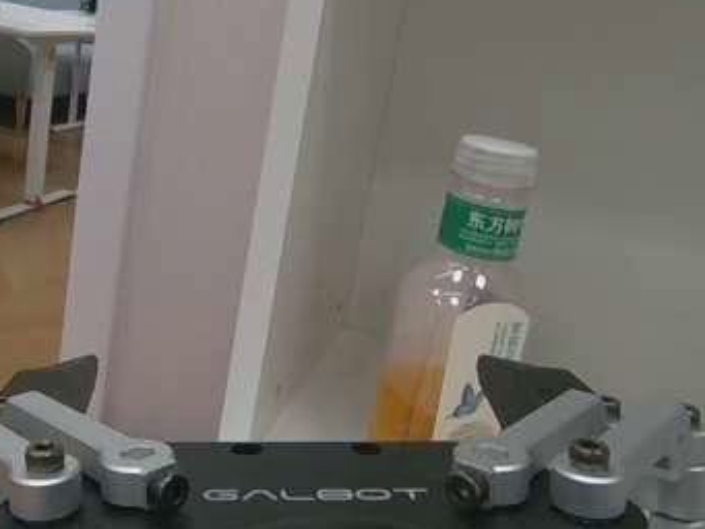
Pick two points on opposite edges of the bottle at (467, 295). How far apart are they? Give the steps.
Physical span ≈ 6.1 cm
Edge pixels: (401, 280), (520, 307)
Apparent span = √((520 - 401)² + (307 - 280)²) = 122 px
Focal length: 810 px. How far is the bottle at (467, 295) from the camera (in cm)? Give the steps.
Depth = focal length · physical span / apparent span = 810 · 6.1 / 122 = 40.5 cm
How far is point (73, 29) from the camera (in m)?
3.23
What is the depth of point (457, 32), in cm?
60.8
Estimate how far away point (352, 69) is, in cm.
49.5
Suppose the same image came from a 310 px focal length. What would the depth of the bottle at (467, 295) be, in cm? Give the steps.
Depth = focal length · physical span / apparent span = 310 · 6.1 / 122 = 15.5 cm
